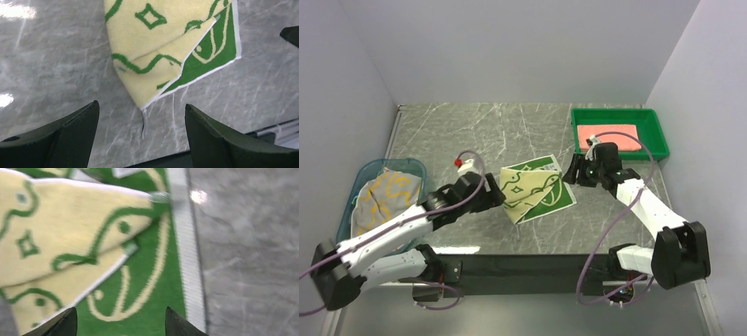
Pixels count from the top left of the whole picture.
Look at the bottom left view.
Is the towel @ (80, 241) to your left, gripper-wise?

yes

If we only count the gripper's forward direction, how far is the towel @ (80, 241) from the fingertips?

0.112 metres from the fingertips.

